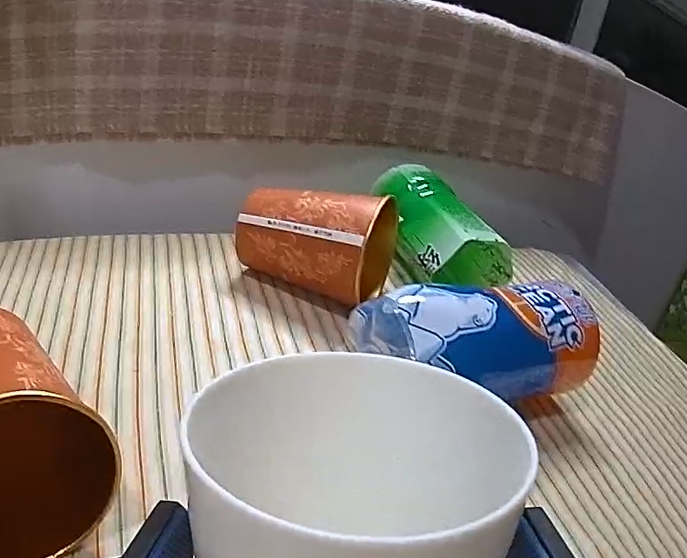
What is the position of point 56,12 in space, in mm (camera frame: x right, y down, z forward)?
(-188, -189, 292)

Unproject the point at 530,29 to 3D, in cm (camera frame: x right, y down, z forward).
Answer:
(49.1, -69.2, 127.1)

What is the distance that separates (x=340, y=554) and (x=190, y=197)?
0.365 metres

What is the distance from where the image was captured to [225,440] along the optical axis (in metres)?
0.119

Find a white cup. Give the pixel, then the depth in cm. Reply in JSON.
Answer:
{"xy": [358, 539], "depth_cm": 7.6}

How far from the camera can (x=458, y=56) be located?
1.345 ft

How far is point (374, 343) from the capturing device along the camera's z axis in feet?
0.782

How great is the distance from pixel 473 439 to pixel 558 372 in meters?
0.149

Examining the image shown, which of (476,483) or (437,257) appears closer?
(476,483)

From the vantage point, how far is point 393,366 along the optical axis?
0.446ft

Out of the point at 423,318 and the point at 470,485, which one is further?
the point at 423,318

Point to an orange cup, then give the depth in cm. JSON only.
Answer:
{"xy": [10, 435], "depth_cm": 16.8}

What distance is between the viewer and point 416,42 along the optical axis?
15.43 inches

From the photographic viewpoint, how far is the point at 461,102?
0.434 metres

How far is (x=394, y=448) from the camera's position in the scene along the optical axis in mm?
137

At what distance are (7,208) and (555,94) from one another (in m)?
0.473

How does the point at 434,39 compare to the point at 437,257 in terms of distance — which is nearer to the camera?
the point at 437,257

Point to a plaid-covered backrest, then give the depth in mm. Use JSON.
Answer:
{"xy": [136, 69], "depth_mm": 334}

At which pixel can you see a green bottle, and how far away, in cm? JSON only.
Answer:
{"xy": [441, 226], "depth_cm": 33.9}

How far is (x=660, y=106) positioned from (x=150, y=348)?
22.24 inches

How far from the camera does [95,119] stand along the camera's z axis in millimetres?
342
